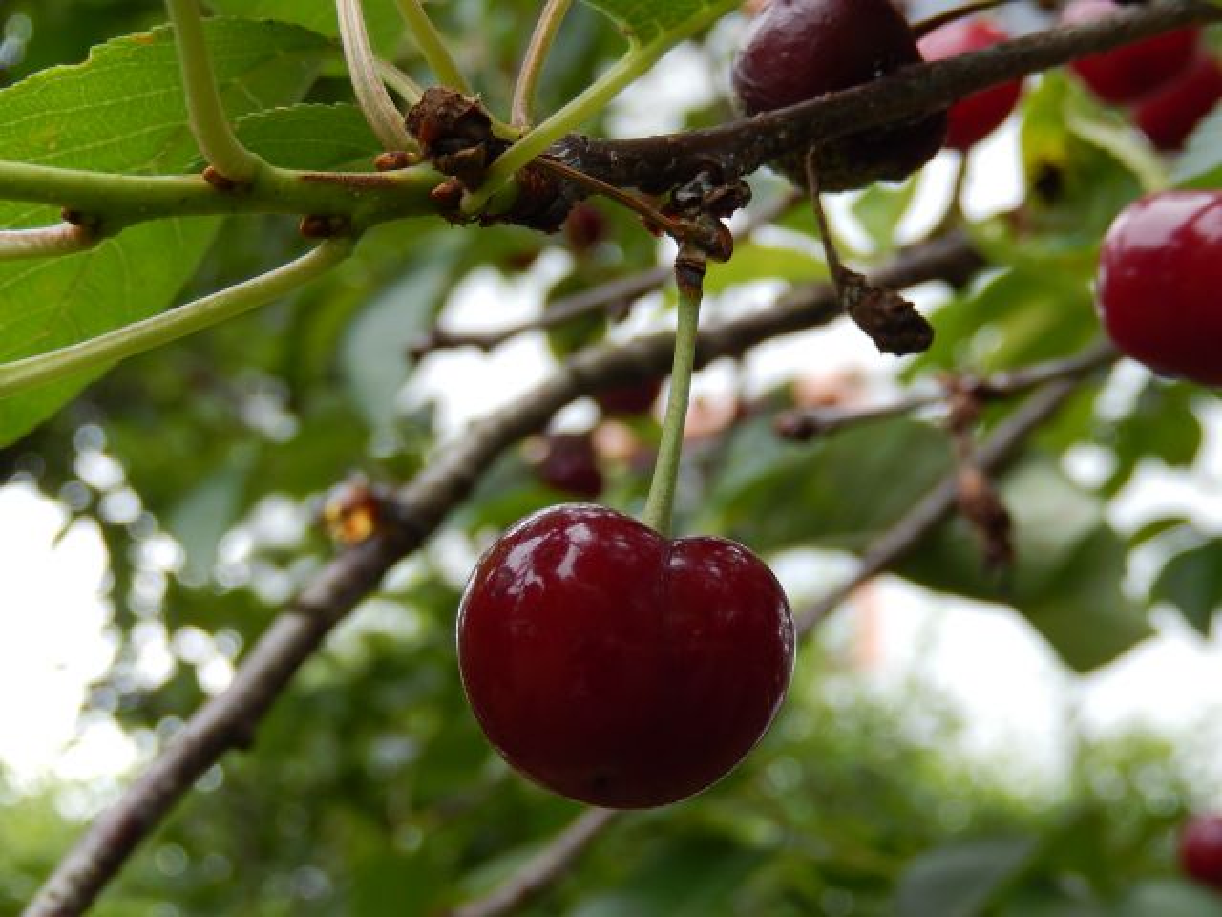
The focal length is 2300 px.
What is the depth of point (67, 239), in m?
0.137
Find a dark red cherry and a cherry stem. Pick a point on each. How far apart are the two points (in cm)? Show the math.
Dark red cherry: at (623, 654), depth ~ 14.4 cm
Cherry stem: at (676, 390), depth ~ 14.9 cm
Difference in the image plane ~ 1.7 cm
Depth difference = 14.9 - 14.4 = 0.5 cm
Distance = sqrt(difference in the image plane**2 + depth difference**2) = sqrt(1.7**2 + 0.5**2) = 1.8 cm
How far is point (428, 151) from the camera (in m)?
0.141
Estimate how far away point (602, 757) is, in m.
0.144
